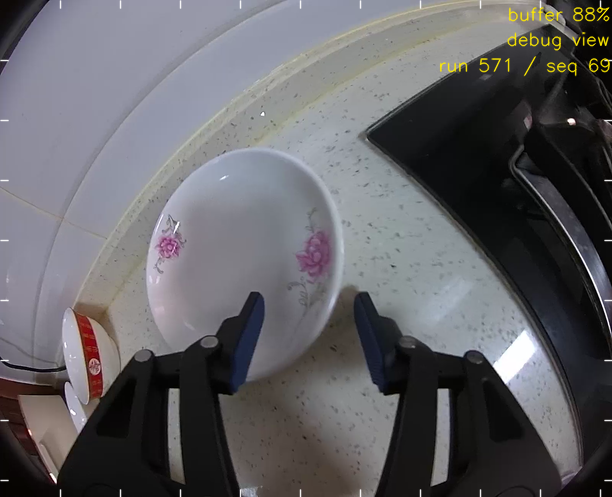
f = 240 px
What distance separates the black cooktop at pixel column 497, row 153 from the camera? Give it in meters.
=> Approx. 0.116 meters.
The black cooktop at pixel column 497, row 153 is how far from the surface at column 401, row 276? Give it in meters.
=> Approx. 0.113 meters.
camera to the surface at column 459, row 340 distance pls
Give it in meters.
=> Approx. 0.104 meters.
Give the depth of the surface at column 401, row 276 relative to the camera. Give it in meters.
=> Approx. 0.125 meters.
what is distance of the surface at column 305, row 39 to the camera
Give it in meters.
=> Approx. 0.136 meters.
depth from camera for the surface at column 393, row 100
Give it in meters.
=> Approx. 0.157 meters.
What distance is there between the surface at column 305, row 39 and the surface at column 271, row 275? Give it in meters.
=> Approx. 0.182 meters.
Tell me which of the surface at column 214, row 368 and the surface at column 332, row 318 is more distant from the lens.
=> The surface at column 332, row 318.
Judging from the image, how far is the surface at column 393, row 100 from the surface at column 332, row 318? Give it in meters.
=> Approx. 0.169 meters.
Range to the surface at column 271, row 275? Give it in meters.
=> Approx. 0.144 meters.
